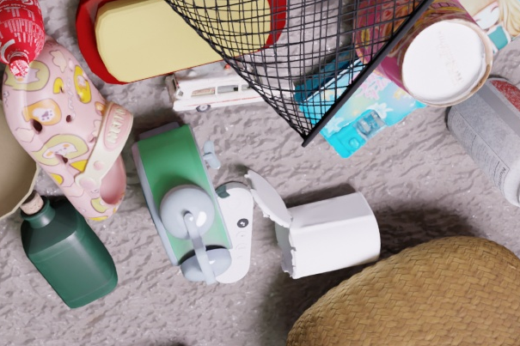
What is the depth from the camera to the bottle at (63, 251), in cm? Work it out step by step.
Edge pixels: (41, 196), (114, 287)
True span across the line of sight ≈ 11.4 cm
Span in pixels = √((114 − 41)² + (287 − 196)²) = 117 px
Focal length ≈ 790 px
Distance from the camera = focal length × true span / span in pixels = 790 × 11.4 / 117 = 77.0 cm
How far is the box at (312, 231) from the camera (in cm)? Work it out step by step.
Edge pixels: (246, 171), (377, 258)
True span across the line of sight ≈ 16.1 cm
Span in pixels = √((377 − 246)² + (258 − 171)²) = 157 px
Distance from the camera = focal length × true span / span in pixels = 790 × 16.1 / 157 = 81.0 cm
